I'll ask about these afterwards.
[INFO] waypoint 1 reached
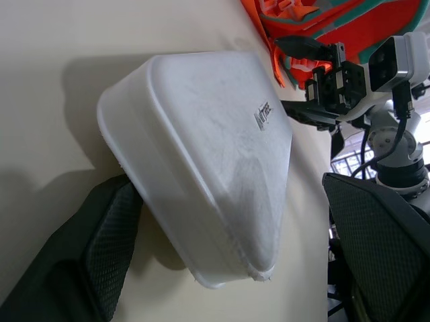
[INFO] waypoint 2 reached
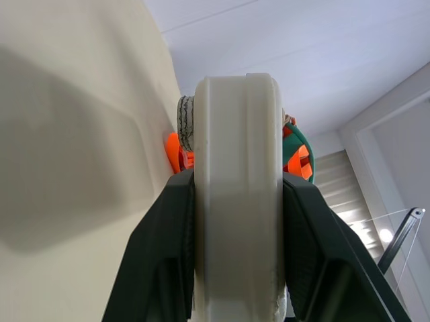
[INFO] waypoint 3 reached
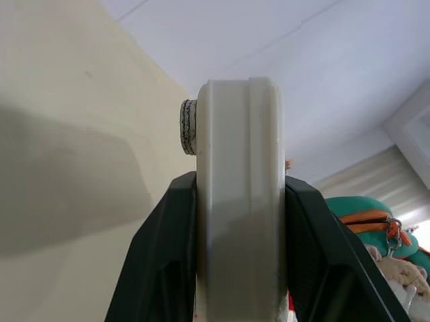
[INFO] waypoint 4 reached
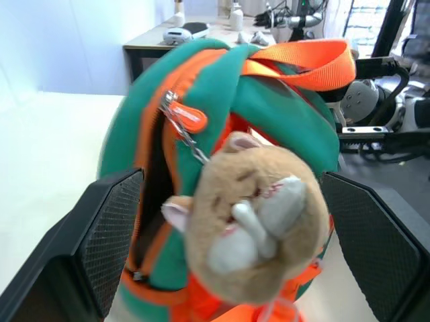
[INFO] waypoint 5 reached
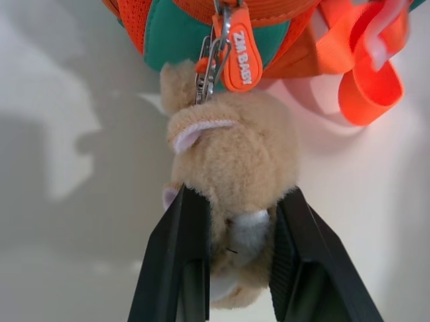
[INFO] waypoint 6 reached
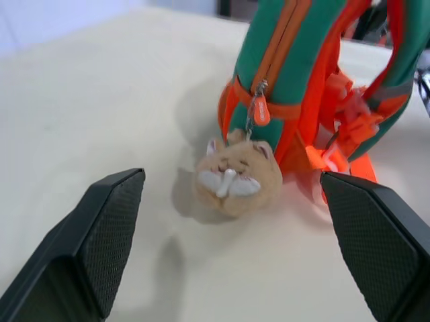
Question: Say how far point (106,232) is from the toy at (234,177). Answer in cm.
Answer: 13.2

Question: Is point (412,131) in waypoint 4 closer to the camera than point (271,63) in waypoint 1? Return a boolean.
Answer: True

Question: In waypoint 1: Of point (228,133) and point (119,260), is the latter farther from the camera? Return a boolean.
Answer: False

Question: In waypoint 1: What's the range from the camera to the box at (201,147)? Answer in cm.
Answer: 7.6

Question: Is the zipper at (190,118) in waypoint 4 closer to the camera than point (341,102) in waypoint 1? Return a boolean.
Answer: True

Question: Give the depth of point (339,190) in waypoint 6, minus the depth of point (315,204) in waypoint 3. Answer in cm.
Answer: 2.4

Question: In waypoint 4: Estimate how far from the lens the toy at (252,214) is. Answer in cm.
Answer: 10.8

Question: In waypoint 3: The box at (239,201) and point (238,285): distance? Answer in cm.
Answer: 2.3

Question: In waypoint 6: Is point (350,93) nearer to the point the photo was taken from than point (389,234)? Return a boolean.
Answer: False

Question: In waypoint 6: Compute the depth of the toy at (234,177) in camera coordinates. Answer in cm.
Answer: 19.5

